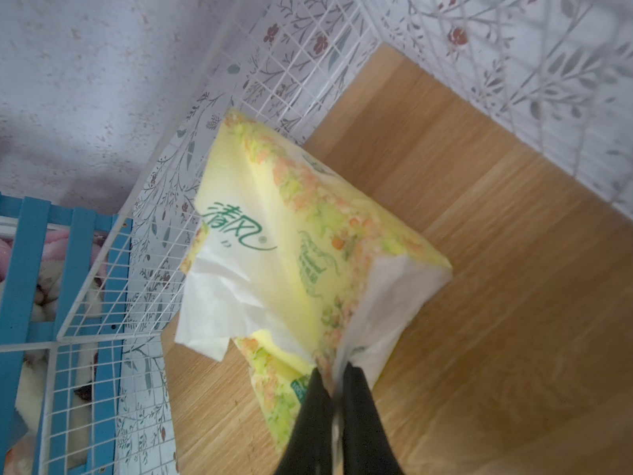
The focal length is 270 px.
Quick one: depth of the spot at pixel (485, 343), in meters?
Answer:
It's 0.098 meters away.
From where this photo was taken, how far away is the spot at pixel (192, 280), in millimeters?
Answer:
That's 148 millimeters.
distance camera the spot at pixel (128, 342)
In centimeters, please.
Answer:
About 33.1 centimeters from the camera.
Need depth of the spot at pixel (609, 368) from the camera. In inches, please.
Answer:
Roughly 3.0 inches from the viewpoint.
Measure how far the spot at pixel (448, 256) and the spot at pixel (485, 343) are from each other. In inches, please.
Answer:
About 1.3 inches, straight-line.
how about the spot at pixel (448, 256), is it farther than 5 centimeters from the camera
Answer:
Yep
